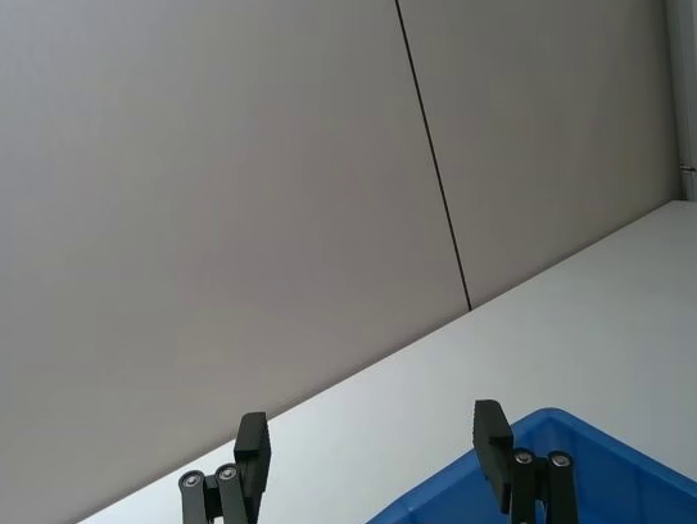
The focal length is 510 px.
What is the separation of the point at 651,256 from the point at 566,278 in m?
0.113

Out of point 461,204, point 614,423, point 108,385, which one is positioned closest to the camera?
point 614,423

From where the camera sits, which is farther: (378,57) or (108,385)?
(378,57)

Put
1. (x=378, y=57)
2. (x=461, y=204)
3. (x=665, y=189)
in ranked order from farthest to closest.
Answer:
(x=665, y=189)
(x=461, y=204)
(x=378, y=57)

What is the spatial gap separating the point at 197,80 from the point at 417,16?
0.261m

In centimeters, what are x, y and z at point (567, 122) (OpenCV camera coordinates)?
(30.0, -19.0, 68.7)

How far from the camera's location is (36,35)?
1.341 ft

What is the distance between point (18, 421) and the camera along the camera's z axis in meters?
0.441

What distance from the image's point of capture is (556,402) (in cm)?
45.4

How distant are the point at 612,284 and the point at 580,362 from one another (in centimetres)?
17.5

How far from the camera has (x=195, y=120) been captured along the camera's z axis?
475 mm

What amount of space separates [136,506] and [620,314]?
1.755 ft

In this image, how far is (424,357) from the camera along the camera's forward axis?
582 mm

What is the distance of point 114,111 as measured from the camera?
0.443 metres

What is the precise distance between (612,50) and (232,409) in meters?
0.685

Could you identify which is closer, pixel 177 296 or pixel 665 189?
pixel 177 296

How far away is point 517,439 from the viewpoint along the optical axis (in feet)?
1.064

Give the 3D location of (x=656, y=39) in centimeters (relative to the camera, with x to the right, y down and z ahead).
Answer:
(45.0, -32.6, 73.1)

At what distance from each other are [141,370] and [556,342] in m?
0.425

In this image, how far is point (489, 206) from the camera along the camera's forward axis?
0.653 m

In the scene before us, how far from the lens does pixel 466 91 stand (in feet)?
1.990

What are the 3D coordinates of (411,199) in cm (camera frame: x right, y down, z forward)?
(7.4, -7.3, 59.6)

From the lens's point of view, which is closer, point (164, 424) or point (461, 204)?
point (164, 424)
